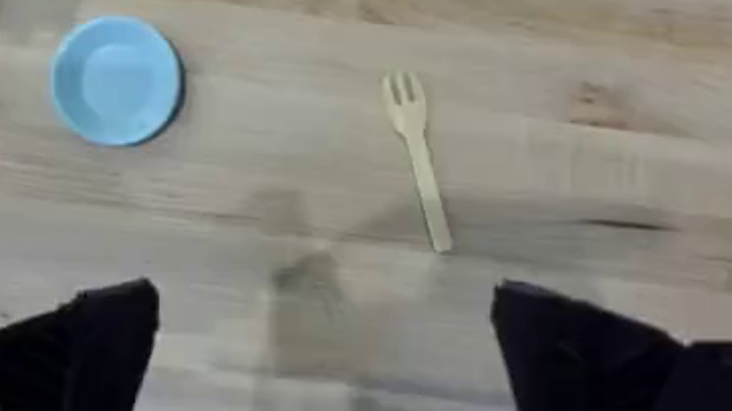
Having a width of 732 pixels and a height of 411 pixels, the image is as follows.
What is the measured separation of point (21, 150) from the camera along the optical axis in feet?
1.479

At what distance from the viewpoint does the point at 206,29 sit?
0.462 metres

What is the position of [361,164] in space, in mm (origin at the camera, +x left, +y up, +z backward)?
(3, 26, -464)

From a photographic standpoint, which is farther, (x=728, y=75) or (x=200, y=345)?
(x=728, y=75)

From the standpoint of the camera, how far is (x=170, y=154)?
457 mm

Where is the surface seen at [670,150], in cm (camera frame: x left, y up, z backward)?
(-18.9, 3.4, -47.6)

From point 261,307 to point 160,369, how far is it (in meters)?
0.074

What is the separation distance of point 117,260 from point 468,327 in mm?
223

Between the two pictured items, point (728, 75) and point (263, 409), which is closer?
point (263, 409)

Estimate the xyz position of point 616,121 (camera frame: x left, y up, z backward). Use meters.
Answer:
(-0.155, 0.052, -0.475)

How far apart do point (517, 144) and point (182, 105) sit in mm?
210

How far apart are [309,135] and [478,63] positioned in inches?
4.53

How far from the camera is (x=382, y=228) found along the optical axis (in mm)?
463

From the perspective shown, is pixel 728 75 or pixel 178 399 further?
pixel 728 75

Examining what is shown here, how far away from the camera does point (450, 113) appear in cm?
46.9

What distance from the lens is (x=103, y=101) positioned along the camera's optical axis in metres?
0.451

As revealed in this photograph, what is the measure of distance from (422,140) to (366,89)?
0.156 ft

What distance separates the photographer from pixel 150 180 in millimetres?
455

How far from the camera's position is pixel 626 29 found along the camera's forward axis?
0.479m

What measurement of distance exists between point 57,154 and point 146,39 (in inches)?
3.56

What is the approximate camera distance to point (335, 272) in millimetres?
459
